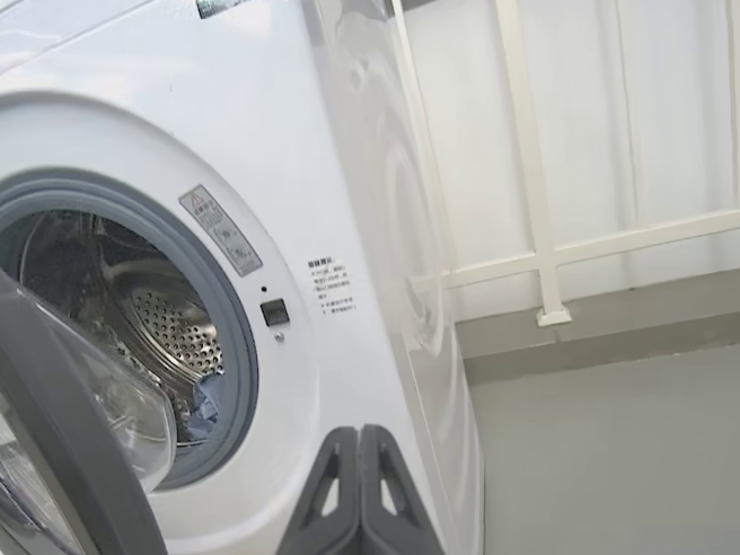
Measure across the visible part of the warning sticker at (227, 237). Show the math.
True size ≈ 8.0 cm
Edge pixels: (189, 191), (254, 270)
Size in pixels = √((254 - 189)² + (270 - 191)²) = 102 px
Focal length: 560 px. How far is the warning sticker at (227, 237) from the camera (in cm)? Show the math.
Depth = focal length · true size / size in pixels = 560 · 8.0 / 102 = 43.9 cm
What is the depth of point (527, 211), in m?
1.12
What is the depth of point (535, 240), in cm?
112.8
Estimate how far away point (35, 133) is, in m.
0.44
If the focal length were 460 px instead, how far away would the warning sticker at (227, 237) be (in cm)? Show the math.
Depth = focal length · true size / size in pixels = 460 · 8.0 / 102 = 36.1 cm
